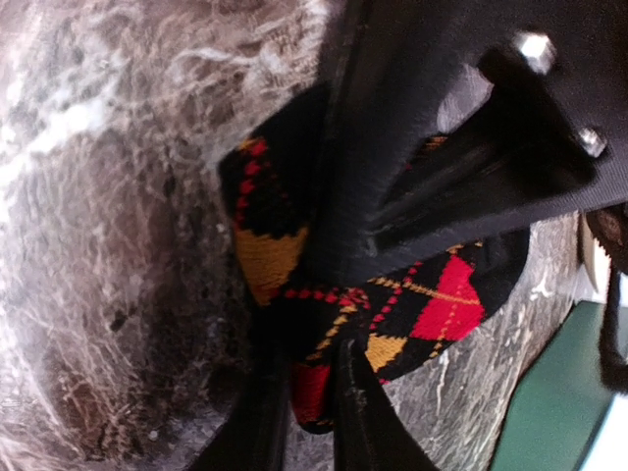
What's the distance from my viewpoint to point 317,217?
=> 6.5 cm
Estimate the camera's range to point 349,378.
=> 6.0 cm
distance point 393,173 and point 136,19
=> 6.7 cm
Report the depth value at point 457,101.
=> 12.4 cm
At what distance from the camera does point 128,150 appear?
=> 6.5 cm
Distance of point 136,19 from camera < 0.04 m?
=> nope
